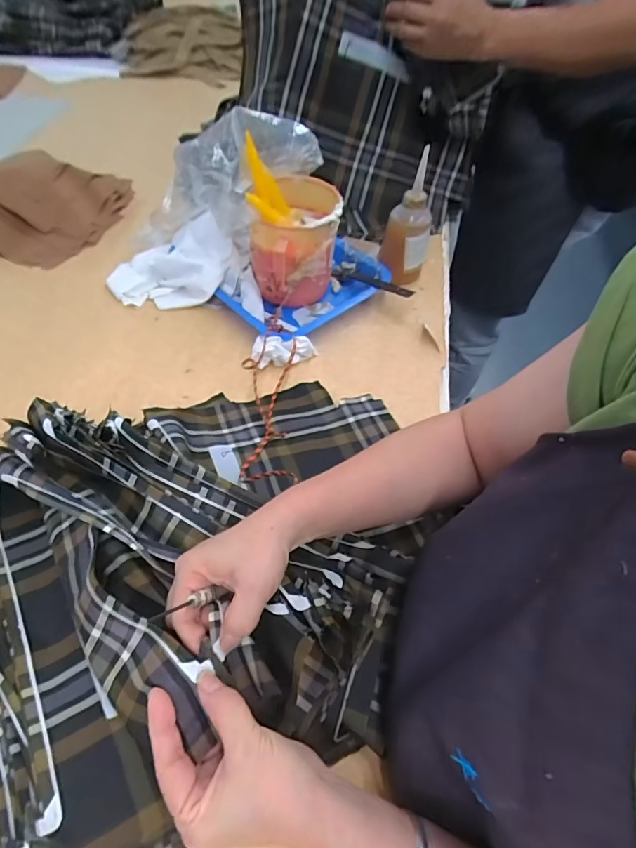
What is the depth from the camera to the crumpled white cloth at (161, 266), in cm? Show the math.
Opposite edges: (122, 304), (229, 239)
Physical span parallel to the image plane ≈ 18.0 cm
Span in the image = sqrt((229 - 122)^2 + (304 - 239)^2) = 125 px
Focal length ≈ 460 px
Distance = focal length * physical span / span in the image = 460 * 18.0 / 125 = 66.2 cm
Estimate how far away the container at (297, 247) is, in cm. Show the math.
Opposite edges: (303, 176), (280, 306)
Physical span parallel to the image plane ≈ 18.0 cm
Span in the image = sqrt((303 - 280)^2 + (306 - 176)^2) = 132 px
Distance = focal length * physical span / span in the image = 460 * 18.0 / 132 = 62.7 cm
